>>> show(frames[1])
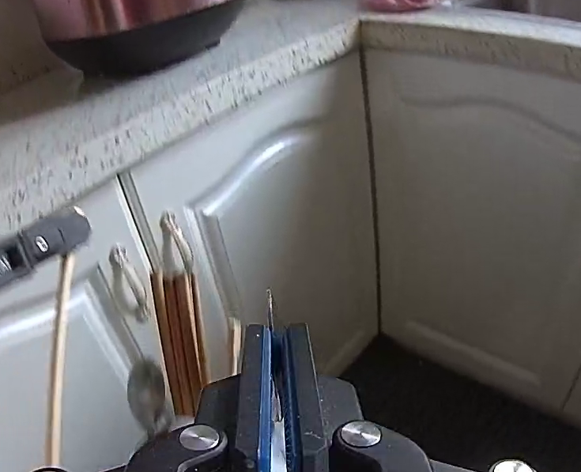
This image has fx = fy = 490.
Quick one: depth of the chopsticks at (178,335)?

31.1 cm

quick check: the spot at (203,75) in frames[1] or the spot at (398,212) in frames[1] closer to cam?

The spot at (203,75) in frames[1]

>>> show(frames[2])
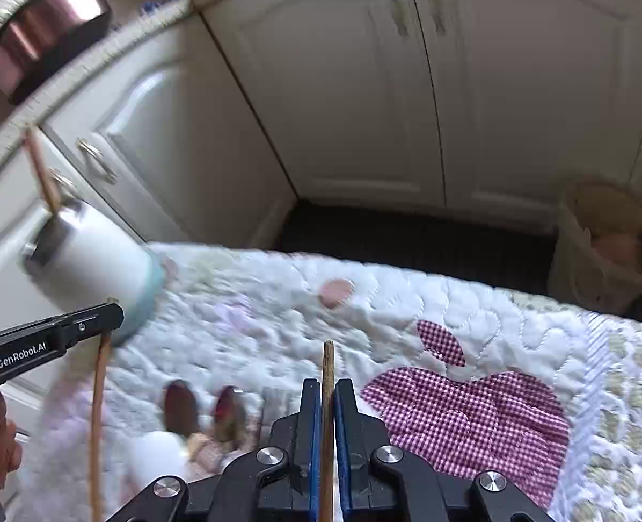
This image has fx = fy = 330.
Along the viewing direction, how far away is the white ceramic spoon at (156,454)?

18.5 cm

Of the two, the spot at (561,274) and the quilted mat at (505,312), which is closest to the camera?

The quilted mat at (505,312)

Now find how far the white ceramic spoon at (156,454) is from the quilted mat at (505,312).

25.4 cm

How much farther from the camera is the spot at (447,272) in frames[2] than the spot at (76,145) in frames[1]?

36.1 cm

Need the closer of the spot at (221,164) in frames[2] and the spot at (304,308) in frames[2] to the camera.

The spot at (304,308) in frames[2]

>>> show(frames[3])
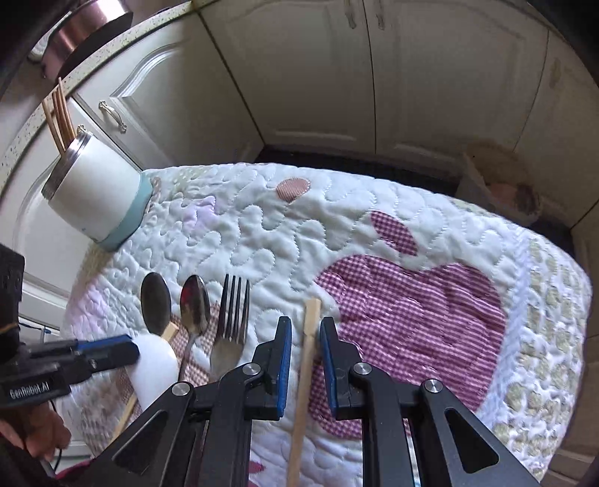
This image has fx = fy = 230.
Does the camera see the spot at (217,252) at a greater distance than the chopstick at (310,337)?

Yes

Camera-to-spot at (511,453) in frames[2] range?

13.2 cm

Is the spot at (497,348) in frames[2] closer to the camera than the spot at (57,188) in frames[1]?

Yes

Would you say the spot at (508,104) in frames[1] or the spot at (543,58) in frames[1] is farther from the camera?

The spot at (508,104) in frames[1]

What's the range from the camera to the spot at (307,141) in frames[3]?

79.1 cm

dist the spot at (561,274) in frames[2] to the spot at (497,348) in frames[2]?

56.1 cm

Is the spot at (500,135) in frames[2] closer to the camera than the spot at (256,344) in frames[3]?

No

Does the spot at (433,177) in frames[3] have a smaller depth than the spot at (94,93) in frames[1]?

No

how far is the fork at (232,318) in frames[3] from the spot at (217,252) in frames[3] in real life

5.3 cm

